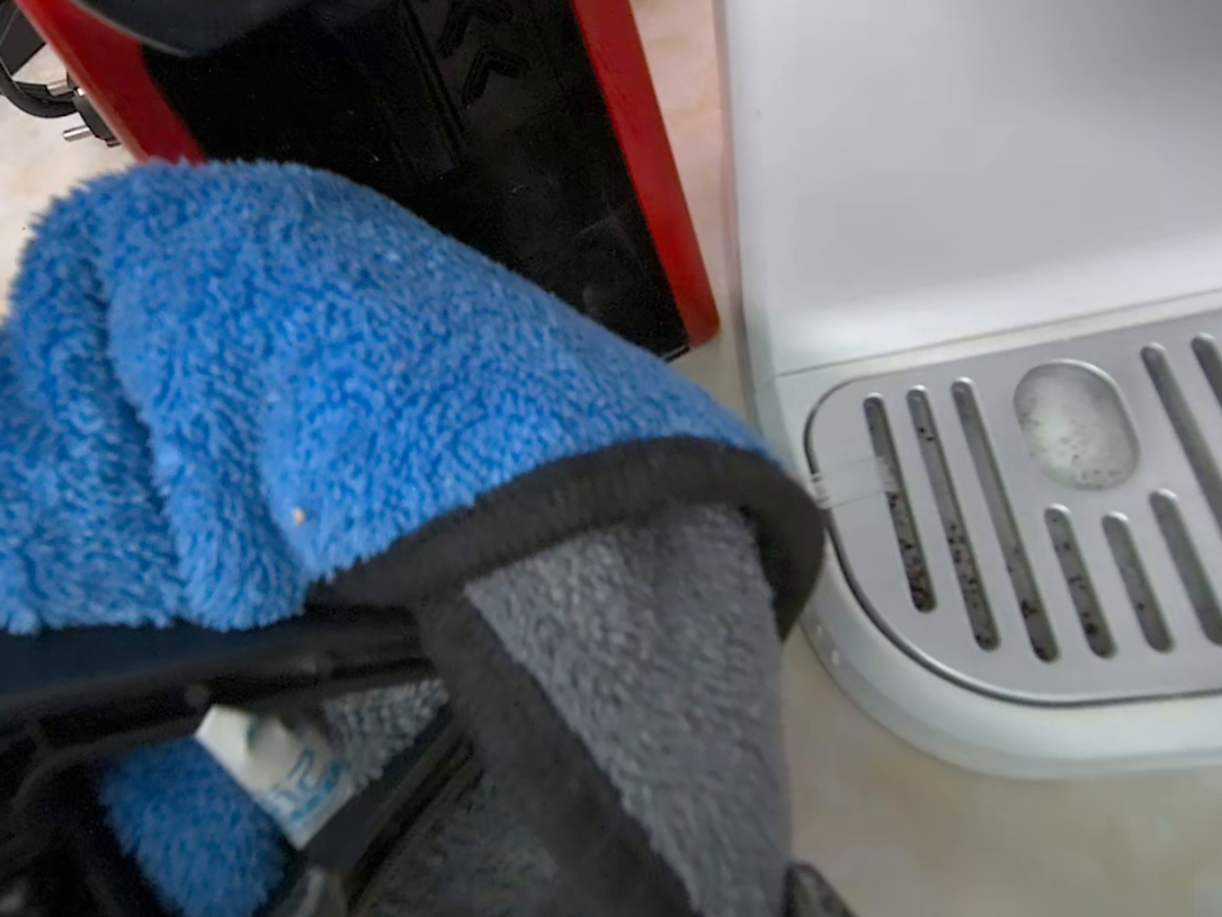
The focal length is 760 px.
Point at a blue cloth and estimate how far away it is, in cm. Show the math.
Location: (262, 373)
Opposite edges: (323, 174), (328, 576)
Size in the image = √((328 − 323)² + (576 − 174)²) = 402 px
True size ≈ 5.0 cm
Distance from the camera = focal length × true size ÷ size in the image = 760 × 5.0 ÷ 402 = 9.5 cm
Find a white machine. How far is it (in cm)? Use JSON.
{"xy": [1073, 59], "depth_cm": 13.1}
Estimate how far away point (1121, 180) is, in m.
0.148
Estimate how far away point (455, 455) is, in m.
0.083
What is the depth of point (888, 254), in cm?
16.0
